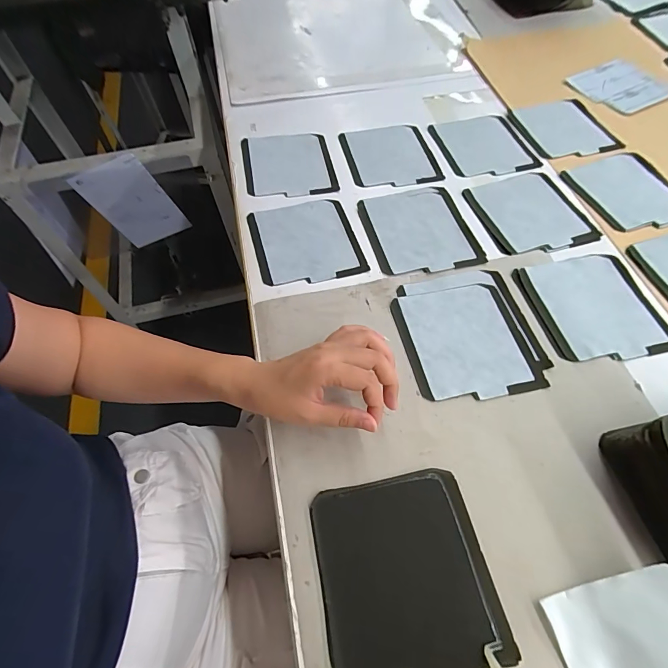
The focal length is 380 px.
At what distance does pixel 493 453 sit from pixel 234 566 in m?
0.36

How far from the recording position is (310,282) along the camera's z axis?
451 mm

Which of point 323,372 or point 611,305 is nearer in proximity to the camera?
point 323,372

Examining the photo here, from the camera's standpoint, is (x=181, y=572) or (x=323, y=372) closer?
(x=323, y=372)

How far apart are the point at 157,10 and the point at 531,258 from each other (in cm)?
68.4

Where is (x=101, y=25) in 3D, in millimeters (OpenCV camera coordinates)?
(-564, -748, 919)

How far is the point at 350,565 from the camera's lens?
1.009 feet

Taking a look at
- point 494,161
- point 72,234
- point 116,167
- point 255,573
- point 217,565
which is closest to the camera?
point 217,565

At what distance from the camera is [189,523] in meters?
0.41

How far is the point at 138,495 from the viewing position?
384 mm

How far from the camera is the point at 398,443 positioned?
1.172 ft

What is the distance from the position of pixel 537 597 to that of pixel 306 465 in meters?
0.21

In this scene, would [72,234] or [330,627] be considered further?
[72,234]

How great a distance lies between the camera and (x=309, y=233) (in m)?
0.49

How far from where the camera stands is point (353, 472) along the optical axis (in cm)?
34.4

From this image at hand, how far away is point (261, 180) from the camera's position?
0.53 metres

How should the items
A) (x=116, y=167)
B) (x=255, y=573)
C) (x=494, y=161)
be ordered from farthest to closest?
(x=116, y=167) > (x=494, y=161) > (x=255, y=573)

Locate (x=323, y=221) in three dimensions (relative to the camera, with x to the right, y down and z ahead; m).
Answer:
(-0.013, -0.148, 0.499)

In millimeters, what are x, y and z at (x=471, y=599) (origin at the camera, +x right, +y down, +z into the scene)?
(107, 206, 294)

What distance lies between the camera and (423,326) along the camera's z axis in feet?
1.38

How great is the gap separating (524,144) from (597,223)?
17.2 centimetres

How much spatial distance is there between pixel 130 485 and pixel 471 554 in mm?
336

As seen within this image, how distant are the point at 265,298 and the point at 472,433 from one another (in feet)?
0.86
